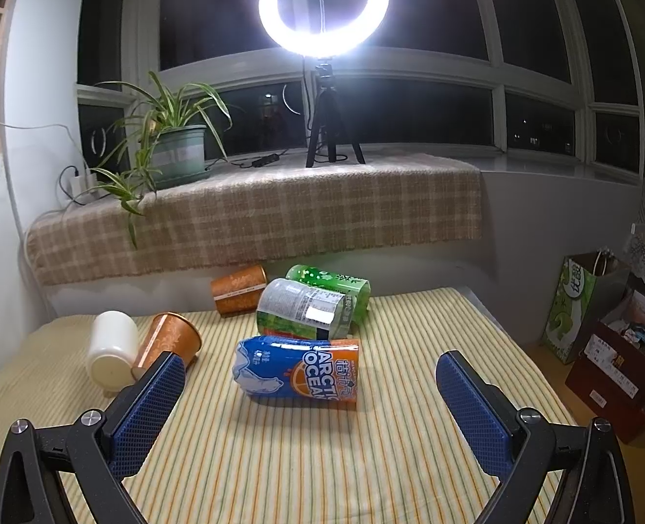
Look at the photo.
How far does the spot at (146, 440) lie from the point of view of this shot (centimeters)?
6.9 cm.
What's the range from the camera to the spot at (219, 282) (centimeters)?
43.9 cm.
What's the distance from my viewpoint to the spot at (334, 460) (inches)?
8.7 in.
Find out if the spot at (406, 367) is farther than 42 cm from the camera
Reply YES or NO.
NO.
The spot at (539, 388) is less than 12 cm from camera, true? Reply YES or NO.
NO.
